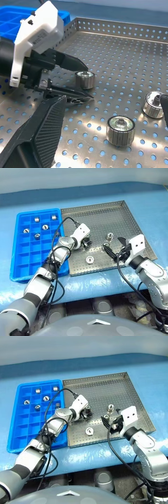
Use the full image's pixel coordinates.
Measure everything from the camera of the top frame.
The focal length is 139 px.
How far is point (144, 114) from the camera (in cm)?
22.9
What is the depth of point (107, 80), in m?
0.286
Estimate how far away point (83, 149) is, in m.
0.188
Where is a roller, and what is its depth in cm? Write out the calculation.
Location: (120, 130)
Opposite edges: (119, 146), (121, 116)
Size in the image = sqrt((121 - 119)**2 + (146 - 116)**2) = 30 px
Physical size ~ 4.0 cm
Distance = focal length * physical size / size in the image = 139 * 4.0 / 30 = 18.5 cm
